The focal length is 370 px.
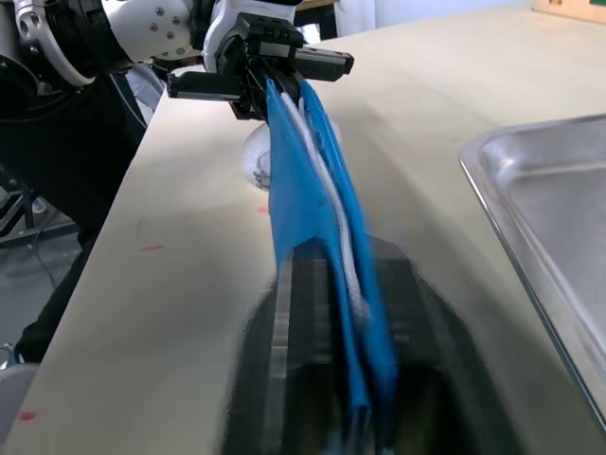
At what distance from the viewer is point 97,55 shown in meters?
0.271

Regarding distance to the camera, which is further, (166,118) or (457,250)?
(166,118)

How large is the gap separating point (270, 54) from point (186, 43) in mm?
93

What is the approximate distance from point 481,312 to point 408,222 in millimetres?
72

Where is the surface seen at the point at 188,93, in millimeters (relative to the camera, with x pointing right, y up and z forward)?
(-69, 78, 220)

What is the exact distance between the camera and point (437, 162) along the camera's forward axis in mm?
267

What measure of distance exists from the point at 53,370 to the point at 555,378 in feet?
0.730

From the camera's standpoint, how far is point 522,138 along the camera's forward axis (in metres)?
0.238

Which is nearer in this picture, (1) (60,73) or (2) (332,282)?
(2) (332,282)

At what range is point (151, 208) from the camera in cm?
29.3

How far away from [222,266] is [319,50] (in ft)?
0.508

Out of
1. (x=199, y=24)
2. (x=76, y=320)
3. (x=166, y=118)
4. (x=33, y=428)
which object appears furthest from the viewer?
(x=166, y=118)

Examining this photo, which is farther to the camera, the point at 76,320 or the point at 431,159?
the point at 431,159

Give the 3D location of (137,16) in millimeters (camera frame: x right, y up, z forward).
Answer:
(-116, 145, 256)

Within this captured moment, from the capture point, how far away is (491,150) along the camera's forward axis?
23.9 centimetres

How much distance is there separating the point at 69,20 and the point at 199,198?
0.150 metres

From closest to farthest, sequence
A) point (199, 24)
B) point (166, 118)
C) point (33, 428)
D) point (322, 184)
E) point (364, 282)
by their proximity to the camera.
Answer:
point (364, 282) < point (322, 184) < point (33, 428) < point (199, 24) < point (166, 118)

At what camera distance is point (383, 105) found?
0.373 metres

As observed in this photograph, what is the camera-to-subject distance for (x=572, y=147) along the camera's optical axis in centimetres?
23.7

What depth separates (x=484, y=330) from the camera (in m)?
0.154

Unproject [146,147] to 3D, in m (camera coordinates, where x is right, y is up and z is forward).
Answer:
(-0.172, 0.084, 0.402)

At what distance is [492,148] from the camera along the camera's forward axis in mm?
239
